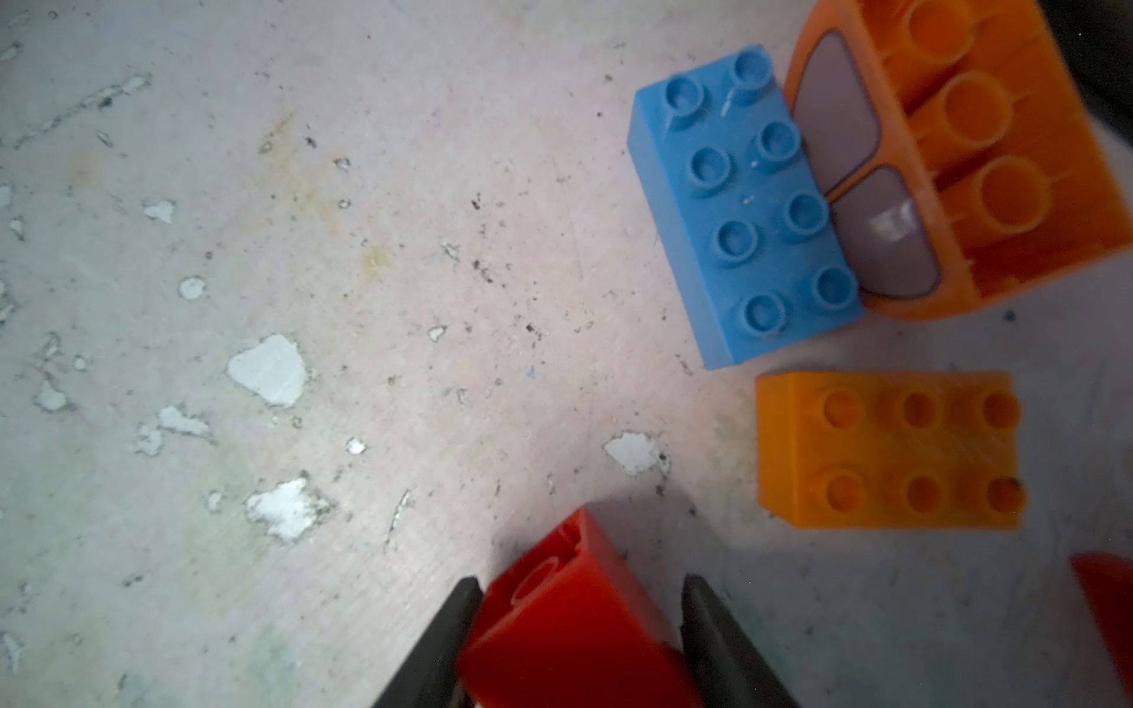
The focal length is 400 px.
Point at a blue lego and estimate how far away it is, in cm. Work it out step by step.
Position in the image: (741, 212)
Edge pixels: (689, 72), (788, 344)
Apparent span = √((788 - 689)² + (344 - 72)²) = 289 px
True span ≈ 6.1 cm
Distance from the camera = focal length · true span / apparent span = 400 · 6.1 / 289 = 8.4 cm
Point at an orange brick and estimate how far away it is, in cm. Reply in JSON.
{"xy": [883, 451], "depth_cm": 8.6}
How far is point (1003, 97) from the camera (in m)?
0.07
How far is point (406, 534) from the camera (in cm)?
10.7
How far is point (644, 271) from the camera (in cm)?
11.1
